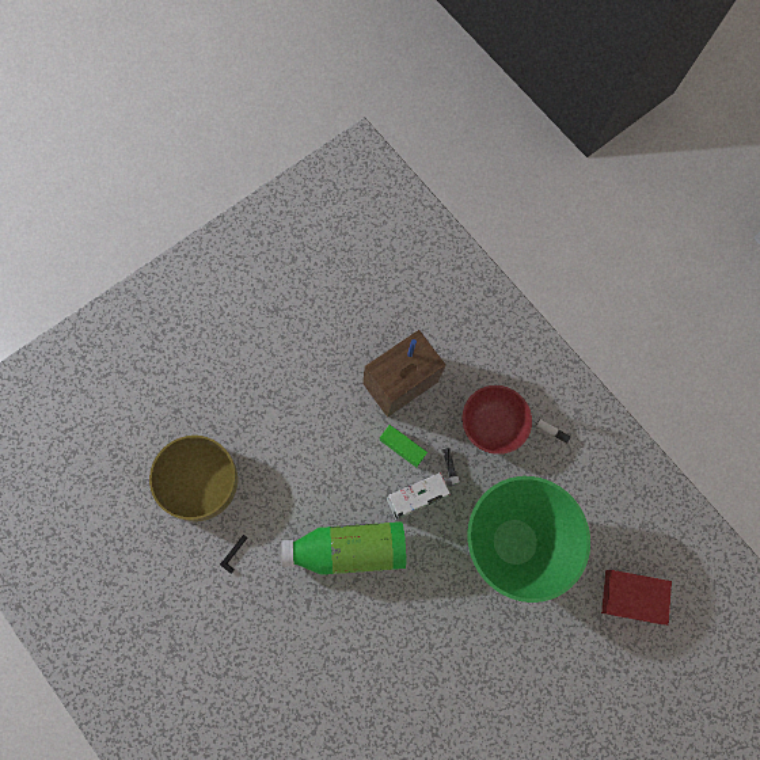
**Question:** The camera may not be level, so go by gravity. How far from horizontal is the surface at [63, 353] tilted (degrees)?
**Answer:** 0°.

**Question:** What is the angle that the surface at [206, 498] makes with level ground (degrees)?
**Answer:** 0°.

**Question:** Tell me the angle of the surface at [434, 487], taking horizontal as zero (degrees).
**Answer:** 0°.

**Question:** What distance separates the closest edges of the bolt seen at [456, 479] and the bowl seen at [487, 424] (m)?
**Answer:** 0.026 meters.

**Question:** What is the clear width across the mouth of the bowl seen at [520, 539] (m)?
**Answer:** 0.131 meters.

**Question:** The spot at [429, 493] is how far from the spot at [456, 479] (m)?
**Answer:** 0.049 meters.

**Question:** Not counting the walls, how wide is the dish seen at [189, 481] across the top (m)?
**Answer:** 0.093 meters.

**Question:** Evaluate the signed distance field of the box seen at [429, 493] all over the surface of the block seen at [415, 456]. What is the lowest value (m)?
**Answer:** 0.020 meters.

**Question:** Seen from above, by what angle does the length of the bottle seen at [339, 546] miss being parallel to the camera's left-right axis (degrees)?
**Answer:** 4°.

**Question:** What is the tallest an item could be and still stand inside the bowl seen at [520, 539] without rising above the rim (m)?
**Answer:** 0.070 meters.

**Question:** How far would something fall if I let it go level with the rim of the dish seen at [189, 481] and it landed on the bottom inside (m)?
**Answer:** 0.033 meters.

